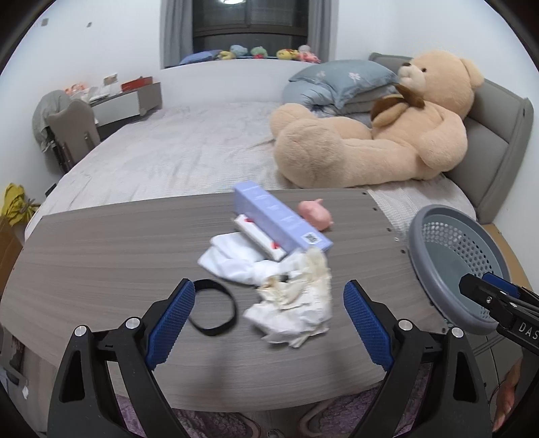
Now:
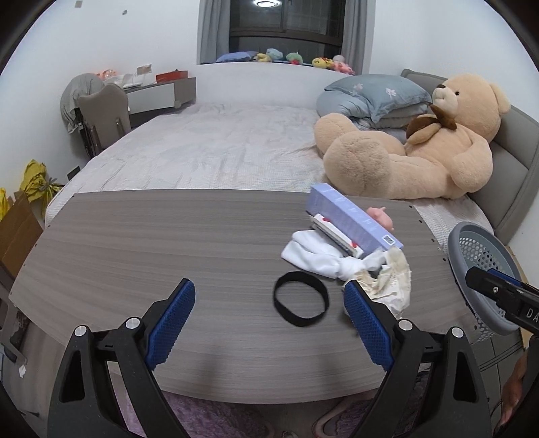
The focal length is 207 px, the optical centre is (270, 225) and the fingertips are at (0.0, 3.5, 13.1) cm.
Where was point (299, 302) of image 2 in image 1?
[208, 311]
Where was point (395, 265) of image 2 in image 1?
[314, 268]
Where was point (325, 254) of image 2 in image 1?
[240, 259]
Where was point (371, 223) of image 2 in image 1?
[292, 221]
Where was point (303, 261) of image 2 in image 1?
[217, 268]
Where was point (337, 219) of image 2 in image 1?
[258, 219]
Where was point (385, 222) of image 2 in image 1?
[319, 216]
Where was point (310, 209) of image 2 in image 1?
[236, 210]
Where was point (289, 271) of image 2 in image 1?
[199, 279]
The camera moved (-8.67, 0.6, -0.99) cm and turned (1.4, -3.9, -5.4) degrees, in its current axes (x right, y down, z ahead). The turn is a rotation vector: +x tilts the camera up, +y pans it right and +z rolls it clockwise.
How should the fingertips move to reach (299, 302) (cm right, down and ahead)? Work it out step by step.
In image 1: (208, 311)
Lens distortion: too large to triangulate
Depth by eye ~ 20.5 cm
Right of the camera ~ 3.1 cm
Down from the camera ~ 8.1 cm
From the fingertips = (right, down, depth) - fingertips = (3.1, 8.1, 20.5) - (0.0, 3.5, 13.1) = (3.1, 4.6, 7.4) cm
Between the fingers? no
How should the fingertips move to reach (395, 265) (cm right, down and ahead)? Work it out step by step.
In image 1: (314, 268)
Lens distortion: too large to triangulate
Depth by eye ~ 18.5 cm
Right of the camera ~ 13.1 cm
Down from the camera ~ 4.1 cm
From the fingertips = (right, down, depth) - fingertips = (13.1, 4.1, 18.5) - (0.0, 3.5, 13.1) = (13.1, 0.6, 5.4) cm
Between the fingers? no
